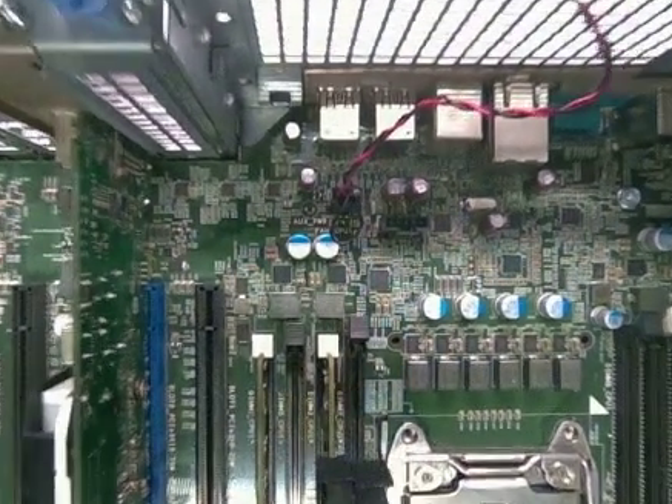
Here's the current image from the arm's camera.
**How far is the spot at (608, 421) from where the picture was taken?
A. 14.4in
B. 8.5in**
B.

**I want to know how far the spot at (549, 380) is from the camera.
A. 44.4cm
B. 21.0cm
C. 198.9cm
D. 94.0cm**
B.

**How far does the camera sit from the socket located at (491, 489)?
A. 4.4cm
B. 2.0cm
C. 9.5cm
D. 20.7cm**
D.

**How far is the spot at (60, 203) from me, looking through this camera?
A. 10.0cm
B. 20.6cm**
B.

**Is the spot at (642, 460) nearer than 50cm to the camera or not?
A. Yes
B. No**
A.

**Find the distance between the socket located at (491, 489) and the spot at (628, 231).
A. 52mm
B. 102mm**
B.

